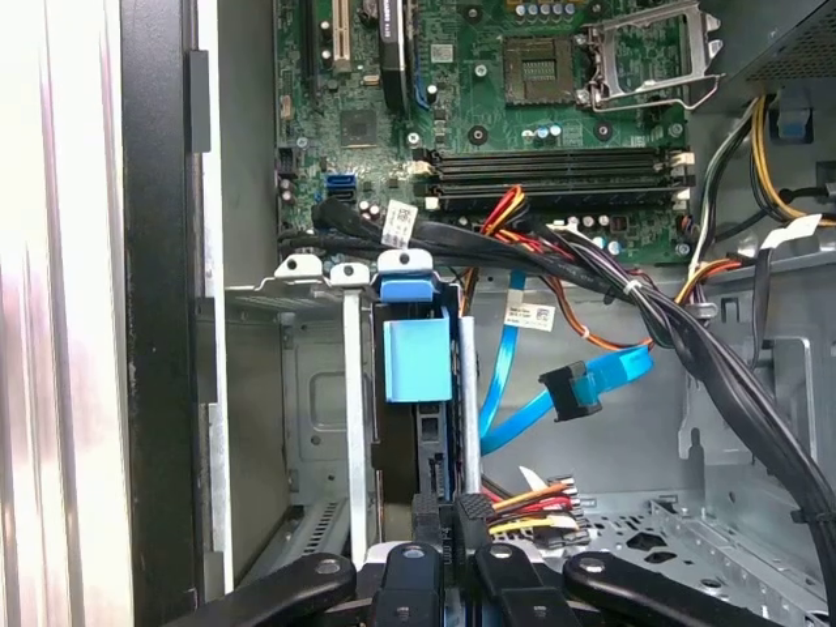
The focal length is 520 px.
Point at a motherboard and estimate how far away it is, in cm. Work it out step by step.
Pixel: (434, 105)
Edges: (277, 131), (686, 131)
Apparent size = 686 − 277 = 409 px
Real size ≈ 24.4 cm
Depth = focal length × real size ÷ apparent size = 520 × 24.4 ÷ 409 = 31.0 cm
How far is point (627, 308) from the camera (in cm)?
31.7
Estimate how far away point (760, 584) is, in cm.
21.0
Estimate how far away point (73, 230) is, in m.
0.33
